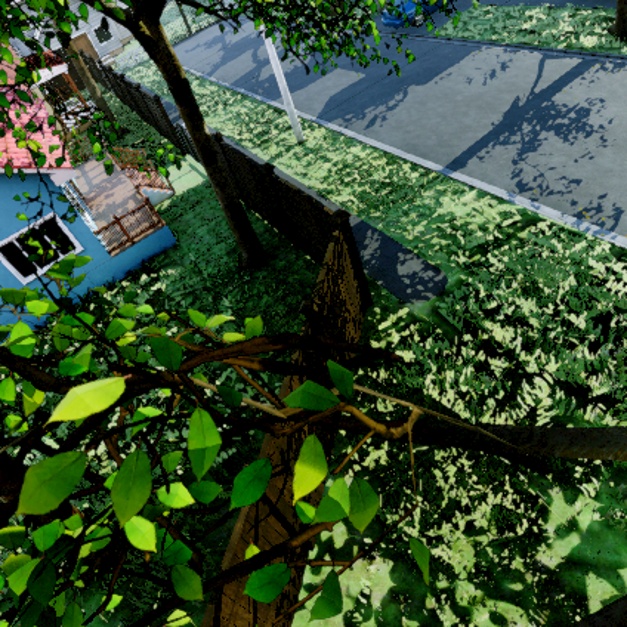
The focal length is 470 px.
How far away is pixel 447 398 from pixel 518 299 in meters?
2.85

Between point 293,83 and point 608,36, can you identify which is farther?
point 293,83

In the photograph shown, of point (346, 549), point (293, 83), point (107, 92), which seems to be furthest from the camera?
point (107, 92)

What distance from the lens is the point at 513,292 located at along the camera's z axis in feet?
32.8

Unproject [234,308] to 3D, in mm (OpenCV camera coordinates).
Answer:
(-2066, -128, 12018)

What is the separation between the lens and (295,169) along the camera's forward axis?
16.7 m

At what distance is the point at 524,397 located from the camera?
853 centimetres

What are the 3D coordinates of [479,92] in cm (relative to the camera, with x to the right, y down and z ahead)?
(558, -750, 1666)

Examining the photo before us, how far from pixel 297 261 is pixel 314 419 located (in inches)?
469

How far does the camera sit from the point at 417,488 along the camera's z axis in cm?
777

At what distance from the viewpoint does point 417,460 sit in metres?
8.09

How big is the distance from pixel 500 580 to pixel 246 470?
7.02m

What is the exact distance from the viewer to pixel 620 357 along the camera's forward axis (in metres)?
8.33

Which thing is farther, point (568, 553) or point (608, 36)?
point (608, 36)

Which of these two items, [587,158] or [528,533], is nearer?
[528,533]

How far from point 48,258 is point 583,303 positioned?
919cm

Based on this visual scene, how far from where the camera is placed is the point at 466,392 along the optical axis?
8801mm

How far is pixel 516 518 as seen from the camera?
7.03 meters

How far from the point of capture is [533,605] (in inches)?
239

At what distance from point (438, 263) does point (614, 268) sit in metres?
3.40

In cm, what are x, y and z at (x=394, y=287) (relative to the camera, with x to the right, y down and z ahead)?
(184, -60, 1126)

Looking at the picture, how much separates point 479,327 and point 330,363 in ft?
30.0

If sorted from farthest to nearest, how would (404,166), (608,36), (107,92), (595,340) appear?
(107,92) > (608,36) > (404,166) > (595,340)
